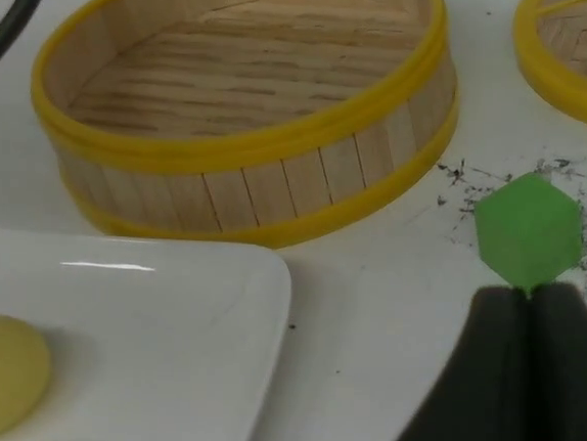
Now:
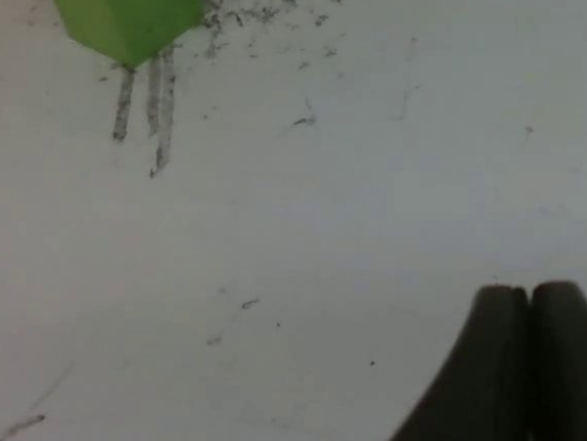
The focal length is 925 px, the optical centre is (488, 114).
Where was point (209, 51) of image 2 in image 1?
[583, 292]
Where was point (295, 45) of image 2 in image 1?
out of view
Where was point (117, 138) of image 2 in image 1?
hidden
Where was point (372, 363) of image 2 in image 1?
out of view
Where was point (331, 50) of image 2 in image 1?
out of view
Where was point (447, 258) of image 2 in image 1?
out of view
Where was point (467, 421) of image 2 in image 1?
on the gripper
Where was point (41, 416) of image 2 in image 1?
out of view
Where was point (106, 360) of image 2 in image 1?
out of view
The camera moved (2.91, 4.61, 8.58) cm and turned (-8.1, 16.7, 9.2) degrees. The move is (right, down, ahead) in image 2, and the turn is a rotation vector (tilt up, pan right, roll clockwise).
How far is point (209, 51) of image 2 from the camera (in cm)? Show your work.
In image 1: (583, 292)
Lens distortion: small
Without the rotation = (583, 292) rotated by (8.1, -16.7, -9.2) degrees = (329, 164)
Disparity in x = 329 - 209 = 120 px
Pixels from centre = 329 - 488 = -159 px
Depth = (focal length × move right - pixels from centre × move ahead) / disparity = (925 × 2.91 - (-159) × 8.58) / 120 = (2691.75 - (-1364.22)) / 120 = 4055.97 / 120 = 33.8 cm
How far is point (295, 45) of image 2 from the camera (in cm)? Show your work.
In image 1: out of view, so can't triangulate
Depth by eye ≈ 34.1 cm
